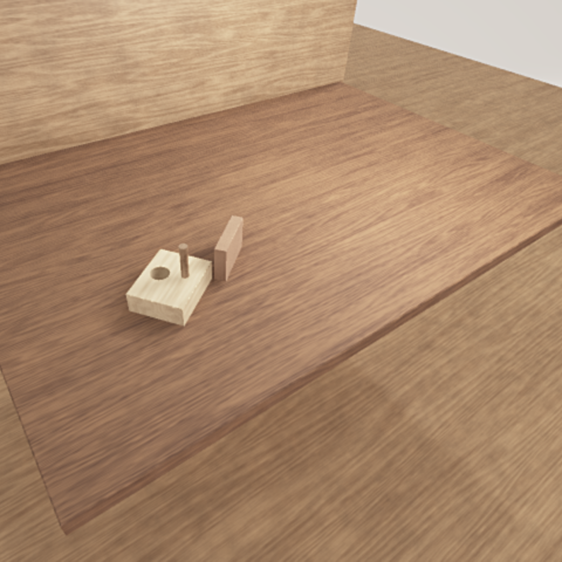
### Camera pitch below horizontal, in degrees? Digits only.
42

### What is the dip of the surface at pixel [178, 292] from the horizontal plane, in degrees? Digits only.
0

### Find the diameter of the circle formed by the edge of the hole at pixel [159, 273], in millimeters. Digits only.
32

